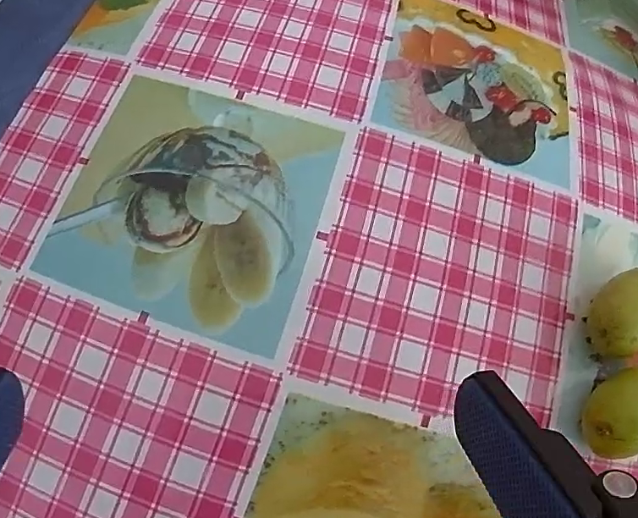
Depth-wise, which is further back, pixel (439, 451) or pixel (610, 208)?
From the camera's viewpoint, the farther of pixel (439, 451) and pixel (610, 208) is pixel (610, 208).
Can you tell me whether pixel (238, 463) or pixel (114, 167) is closer to the camera?
In this photo, of pixel (238, 463) and pixel (114, 167), the one closer to the camera is pixel (238, 463).
How far does the camera sit from pixel (296, 83) in metres?
The camera sees pixel (296, 83) at a depth of 0.251 m.
